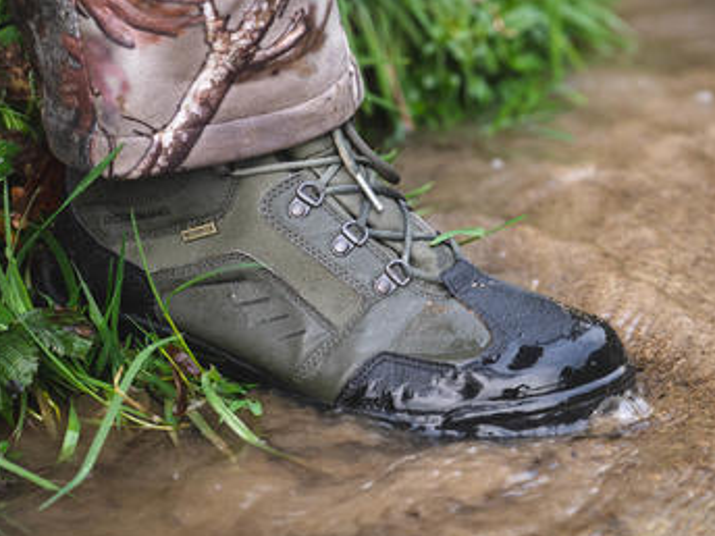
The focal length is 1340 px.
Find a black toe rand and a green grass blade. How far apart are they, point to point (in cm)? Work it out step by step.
Black toe rand: pixel (506, 377), depth ≈ 65.6 cm
Green grass blade: pixel (109, 420), depth ≈ 63.6 cm
Gap across the image ≈ 19.1 cm
Depth gap = 65.6 - 63.6 = 2.0 cm
Total distance = √(gap across the image² + depth gap²) = √(19.1² + 2.0²) = 19.2 cm
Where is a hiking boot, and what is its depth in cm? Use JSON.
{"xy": [343, 296], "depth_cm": 67.3}
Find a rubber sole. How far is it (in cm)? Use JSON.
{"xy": [447, 422], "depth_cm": 65.8}
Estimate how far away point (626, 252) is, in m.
0.836
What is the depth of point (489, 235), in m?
0.858
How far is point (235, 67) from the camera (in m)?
0.643
